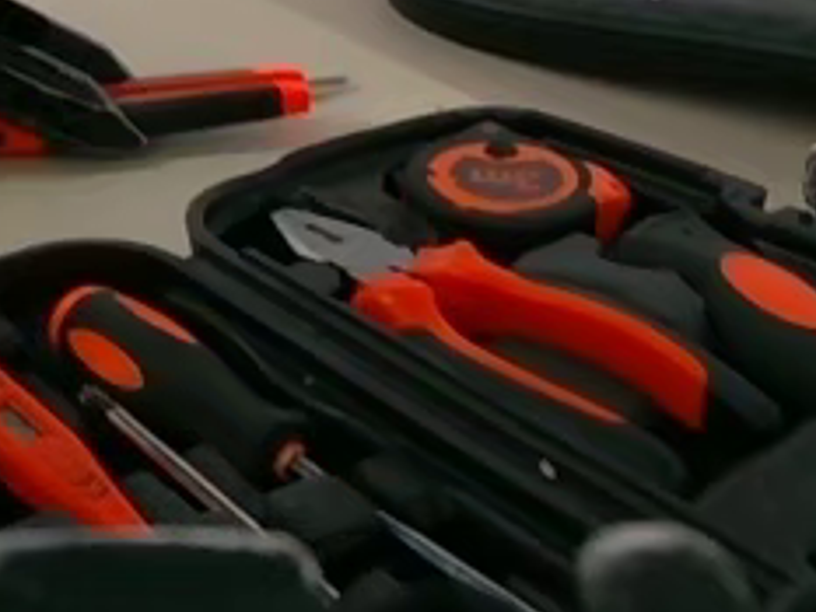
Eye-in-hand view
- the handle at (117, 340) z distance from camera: 32.7 centimeters
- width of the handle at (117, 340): 2.1 centimeters
